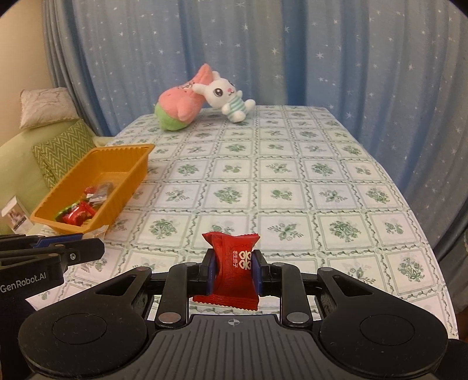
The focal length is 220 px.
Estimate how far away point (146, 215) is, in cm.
39.2
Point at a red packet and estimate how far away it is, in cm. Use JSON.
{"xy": [234, 270], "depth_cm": 13.2}
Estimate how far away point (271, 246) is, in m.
0.319
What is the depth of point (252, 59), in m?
0.783
